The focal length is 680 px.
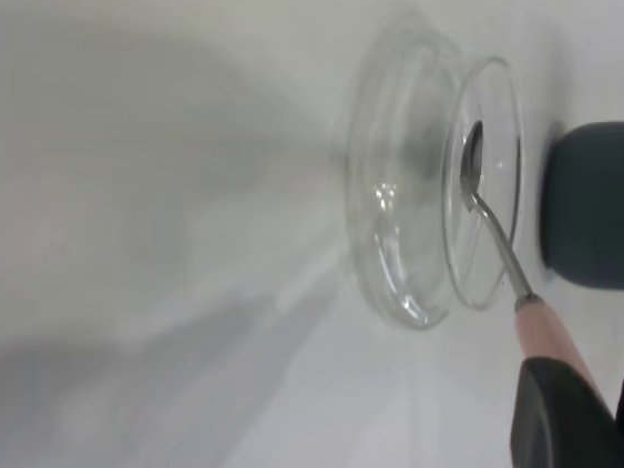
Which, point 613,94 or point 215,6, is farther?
point 613,94

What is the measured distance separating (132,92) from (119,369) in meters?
0.047

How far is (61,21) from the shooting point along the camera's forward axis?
0.104 metres

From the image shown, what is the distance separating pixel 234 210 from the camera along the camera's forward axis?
0.141m

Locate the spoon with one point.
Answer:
(500, 246)

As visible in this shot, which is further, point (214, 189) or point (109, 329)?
point (214, 189)

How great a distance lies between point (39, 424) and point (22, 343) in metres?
0.013

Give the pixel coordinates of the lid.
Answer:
(437,217)

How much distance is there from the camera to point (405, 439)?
0.744ft

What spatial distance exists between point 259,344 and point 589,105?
40.7 centimetres

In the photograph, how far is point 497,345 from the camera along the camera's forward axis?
314 mm

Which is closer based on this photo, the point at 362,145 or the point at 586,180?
the point at 362,145

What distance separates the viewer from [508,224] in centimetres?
31.9

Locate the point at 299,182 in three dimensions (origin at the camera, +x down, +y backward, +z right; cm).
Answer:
(-1.2, -16.2, -0.3)

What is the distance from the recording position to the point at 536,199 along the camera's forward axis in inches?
14.09

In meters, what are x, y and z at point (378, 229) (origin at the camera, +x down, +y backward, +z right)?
(-0.001, -0.199, 0.020)

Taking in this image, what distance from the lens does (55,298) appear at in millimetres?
105

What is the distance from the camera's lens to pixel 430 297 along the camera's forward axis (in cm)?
23.8
